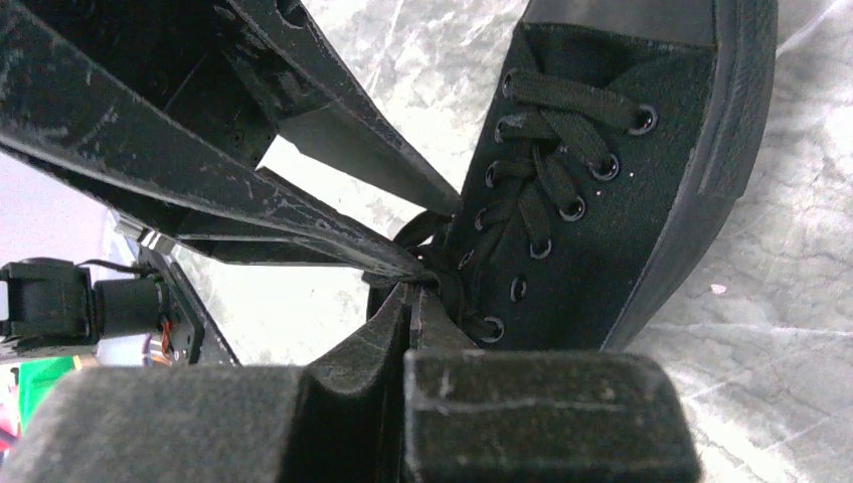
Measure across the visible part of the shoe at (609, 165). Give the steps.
Physical size ≈ 8.5 cm
Edges: (488, 114), (726, 216)
Apparent size = √((726 − 488)² + (216 − 114)²) = 259 px
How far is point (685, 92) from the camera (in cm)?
12.2
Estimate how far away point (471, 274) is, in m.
0.146
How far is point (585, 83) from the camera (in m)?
0.135
